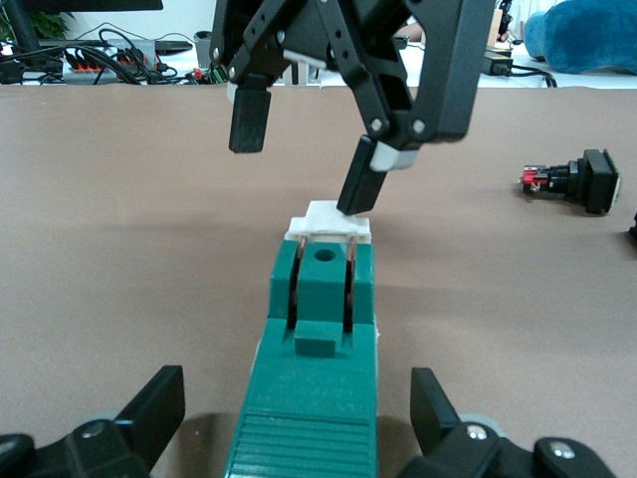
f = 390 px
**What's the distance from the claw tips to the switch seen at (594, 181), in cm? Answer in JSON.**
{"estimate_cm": 25.0}

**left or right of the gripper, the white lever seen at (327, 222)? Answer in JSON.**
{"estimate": "right"}

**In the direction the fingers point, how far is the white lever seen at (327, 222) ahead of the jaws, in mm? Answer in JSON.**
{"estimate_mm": 21}

